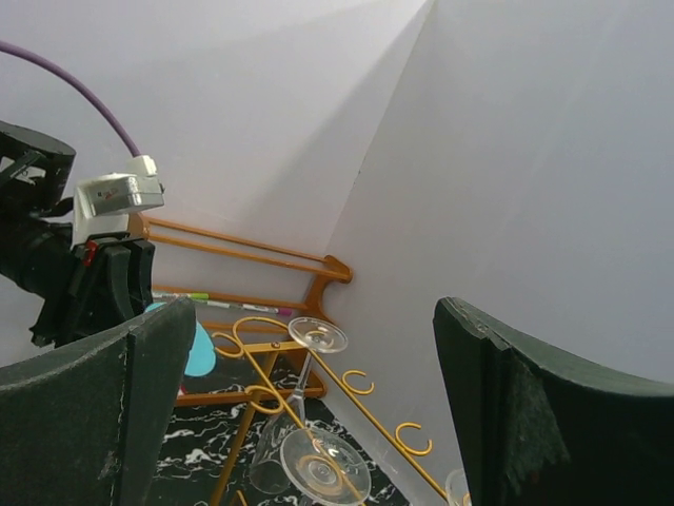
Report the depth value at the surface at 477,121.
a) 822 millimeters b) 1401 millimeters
a)
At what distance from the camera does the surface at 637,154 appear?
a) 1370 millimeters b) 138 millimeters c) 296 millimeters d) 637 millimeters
d)
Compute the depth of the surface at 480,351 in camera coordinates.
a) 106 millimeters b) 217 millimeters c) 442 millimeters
a)
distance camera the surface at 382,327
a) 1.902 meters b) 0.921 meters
b)
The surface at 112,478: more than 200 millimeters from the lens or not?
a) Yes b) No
b)
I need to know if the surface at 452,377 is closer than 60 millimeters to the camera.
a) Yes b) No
b)
